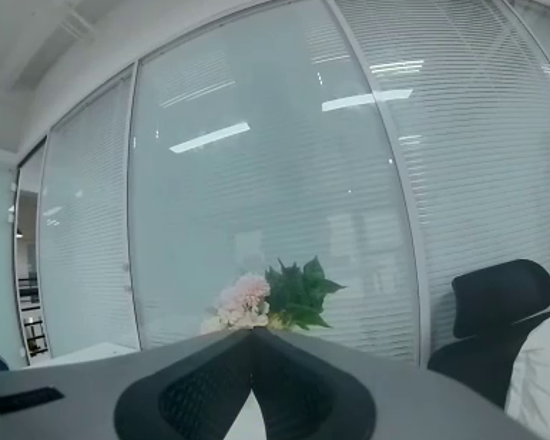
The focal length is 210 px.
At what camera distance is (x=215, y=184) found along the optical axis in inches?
29.14

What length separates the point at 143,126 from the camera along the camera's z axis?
0.86m

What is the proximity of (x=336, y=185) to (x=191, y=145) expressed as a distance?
563 millimetres

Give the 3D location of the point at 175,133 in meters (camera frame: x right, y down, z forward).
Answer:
(-0.409, -0.367, 0.807)

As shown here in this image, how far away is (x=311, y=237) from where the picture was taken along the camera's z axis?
0.66 meters

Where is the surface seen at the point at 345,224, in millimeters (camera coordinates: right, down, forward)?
(213, 13, 640)

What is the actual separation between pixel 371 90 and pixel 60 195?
1754 mm

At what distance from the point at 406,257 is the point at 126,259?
1.05 m

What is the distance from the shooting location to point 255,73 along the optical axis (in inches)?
29.90

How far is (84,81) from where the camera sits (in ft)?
3.54

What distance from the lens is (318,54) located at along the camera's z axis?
0.72 metres

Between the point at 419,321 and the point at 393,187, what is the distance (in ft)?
1.35

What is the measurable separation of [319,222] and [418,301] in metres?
0.38

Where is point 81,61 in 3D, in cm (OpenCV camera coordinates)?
(-160.0, -136.7, 115.5)

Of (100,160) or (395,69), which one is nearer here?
(395,69)

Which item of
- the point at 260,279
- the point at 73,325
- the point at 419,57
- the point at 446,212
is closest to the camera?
the point at 260,279

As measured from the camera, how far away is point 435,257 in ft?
1.88

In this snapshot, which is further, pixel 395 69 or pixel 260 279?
pixel 395 69

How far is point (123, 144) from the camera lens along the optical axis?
2.879 ft

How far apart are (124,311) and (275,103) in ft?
3.48

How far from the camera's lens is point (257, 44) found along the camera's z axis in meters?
0.78

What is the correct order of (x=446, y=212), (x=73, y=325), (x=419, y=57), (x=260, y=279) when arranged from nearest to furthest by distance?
(x=260, y=279) < (x=446, y=212) < (x=419, y=57) < (x=73, y=325)
